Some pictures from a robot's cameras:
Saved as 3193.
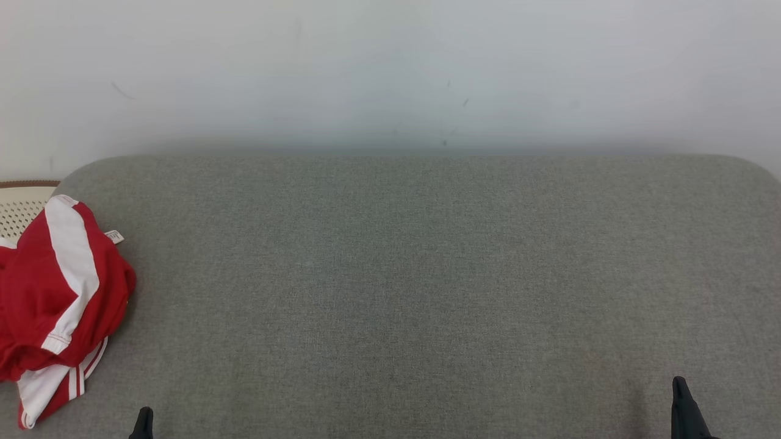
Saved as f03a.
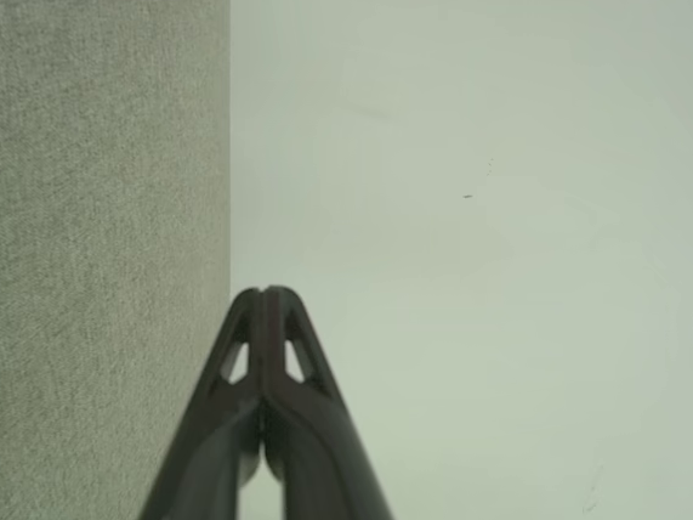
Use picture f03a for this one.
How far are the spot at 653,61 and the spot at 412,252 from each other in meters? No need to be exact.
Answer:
Around 0.27 m, point to point.
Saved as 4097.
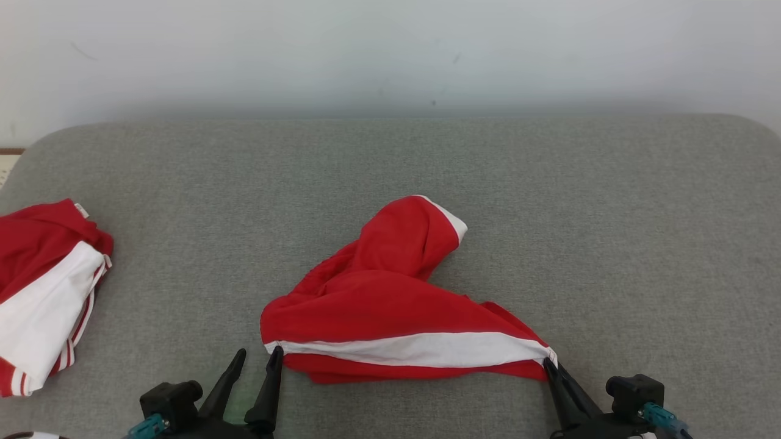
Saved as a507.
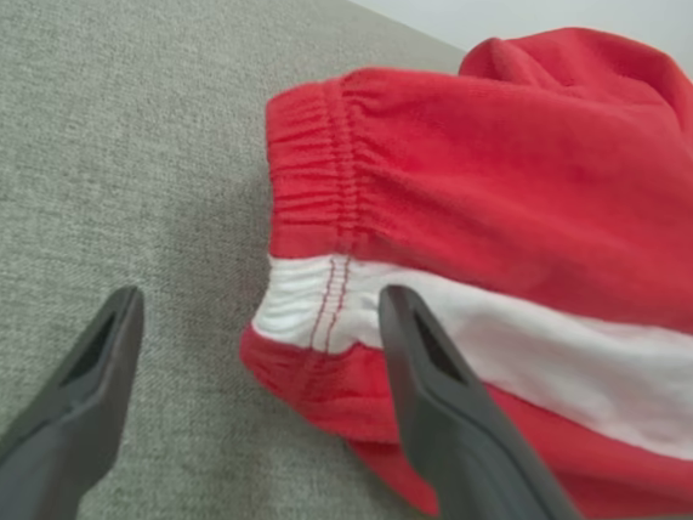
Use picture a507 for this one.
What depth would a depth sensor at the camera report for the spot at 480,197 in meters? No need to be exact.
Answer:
0.13 m or so.
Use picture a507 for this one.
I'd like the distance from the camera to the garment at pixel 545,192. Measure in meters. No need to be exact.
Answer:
0.14 m from the camera.
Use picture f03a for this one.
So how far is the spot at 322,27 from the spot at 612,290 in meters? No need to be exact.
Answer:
About 0.39 m, straight-line.
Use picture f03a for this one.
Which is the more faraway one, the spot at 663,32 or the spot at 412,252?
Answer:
The spot at 412,252, by depth.
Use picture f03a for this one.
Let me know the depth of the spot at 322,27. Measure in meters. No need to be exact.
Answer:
The camera is 0.58 m from the spot at 322,27.
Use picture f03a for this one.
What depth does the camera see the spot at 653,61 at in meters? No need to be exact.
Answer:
The camera is 0.56 m from the spot at 653,61.
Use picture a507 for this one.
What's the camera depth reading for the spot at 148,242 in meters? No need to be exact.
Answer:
0.14 m, roughly.
